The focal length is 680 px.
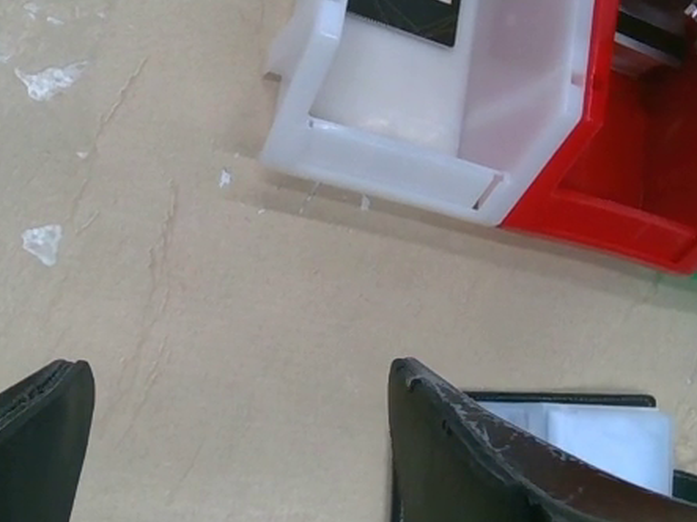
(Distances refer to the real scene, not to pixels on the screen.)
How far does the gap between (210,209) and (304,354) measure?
80 millimetres

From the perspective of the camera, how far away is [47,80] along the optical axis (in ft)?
0.912

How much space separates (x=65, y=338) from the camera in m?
0.273

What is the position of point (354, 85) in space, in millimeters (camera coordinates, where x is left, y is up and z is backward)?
(-2, 87, -336)

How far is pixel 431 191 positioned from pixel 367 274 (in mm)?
52

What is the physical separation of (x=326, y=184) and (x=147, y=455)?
0.149 m

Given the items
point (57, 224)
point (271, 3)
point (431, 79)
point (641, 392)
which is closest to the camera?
point (57, 224)

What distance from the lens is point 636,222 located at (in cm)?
34.5

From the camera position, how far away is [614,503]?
0.246ft

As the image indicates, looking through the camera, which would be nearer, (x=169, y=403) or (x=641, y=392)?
(x=169, y=403)

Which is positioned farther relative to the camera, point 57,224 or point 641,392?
point 641,392

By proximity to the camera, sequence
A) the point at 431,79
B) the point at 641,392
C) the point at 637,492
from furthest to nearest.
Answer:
the point at 641,392 → the point at 431,79 → the point at 637,492

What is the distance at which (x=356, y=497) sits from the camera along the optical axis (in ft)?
1.054

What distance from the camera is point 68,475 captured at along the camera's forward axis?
0.405ft

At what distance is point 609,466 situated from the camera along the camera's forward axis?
1.153 feet

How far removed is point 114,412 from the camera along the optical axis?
279 millimetres

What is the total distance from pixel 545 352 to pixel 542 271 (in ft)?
0.142

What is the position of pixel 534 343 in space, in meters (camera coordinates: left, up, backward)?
(-0.096, -0.043, -0.369)

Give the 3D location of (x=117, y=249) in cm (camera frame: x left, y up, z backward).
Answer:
(10.1, 0.5, -28.4)

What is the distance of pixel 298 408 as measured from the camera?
0.313 meters

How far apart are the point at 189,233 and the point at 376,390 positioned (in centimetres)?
11.7

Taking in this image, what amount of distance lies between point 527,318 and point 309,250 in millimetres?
127

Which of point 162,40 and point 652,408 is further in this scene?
point 652,408
